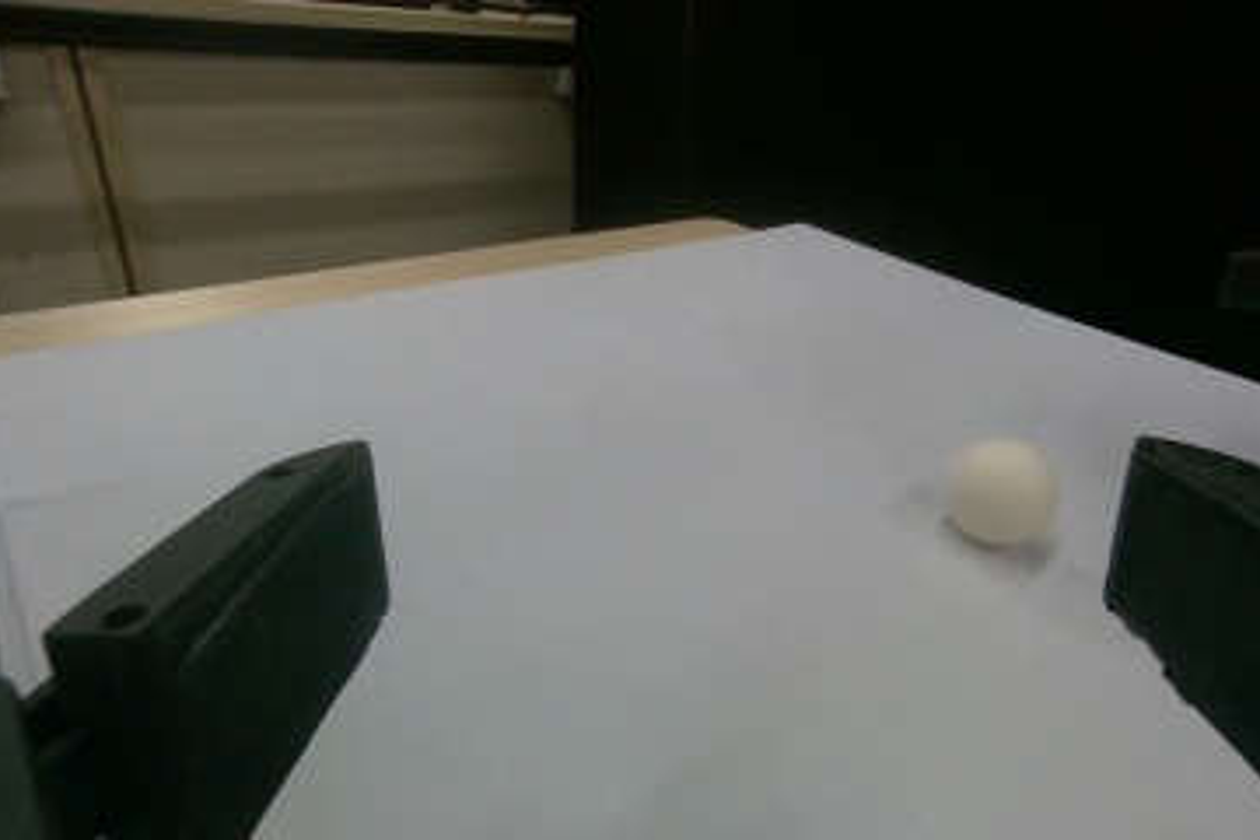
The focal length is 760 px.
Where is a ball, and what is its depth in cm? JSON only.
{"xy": [999, 488], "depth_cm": 27.1}
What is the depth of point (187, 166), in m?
1.326
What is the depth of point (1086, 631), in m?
0.256
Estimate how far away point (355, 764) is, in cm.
18.5
